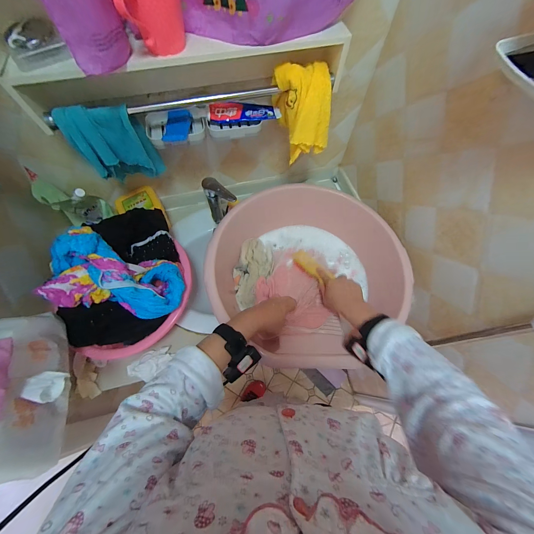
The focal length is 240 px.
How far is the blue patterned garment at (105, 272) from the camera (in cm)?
51.0
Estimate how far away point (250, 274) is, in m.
0.65
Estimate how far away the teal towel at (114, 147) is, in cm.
52.4
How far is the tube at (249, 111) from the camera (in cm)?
55.6
